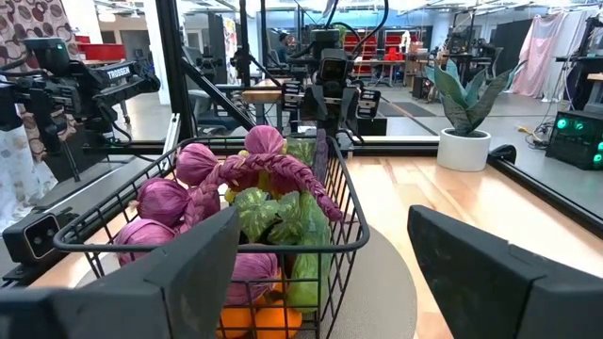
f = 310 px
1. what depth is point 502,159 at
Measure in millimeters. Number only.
658
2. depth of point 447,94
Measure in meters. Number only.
0.617
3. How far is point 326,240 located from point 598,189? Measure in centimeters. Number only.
309.5
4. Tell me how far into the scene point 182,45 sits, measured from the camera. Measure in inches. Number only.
27.8
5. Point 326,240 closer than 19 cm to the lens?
No.
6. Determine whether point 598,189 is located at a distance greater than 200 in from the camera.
No.
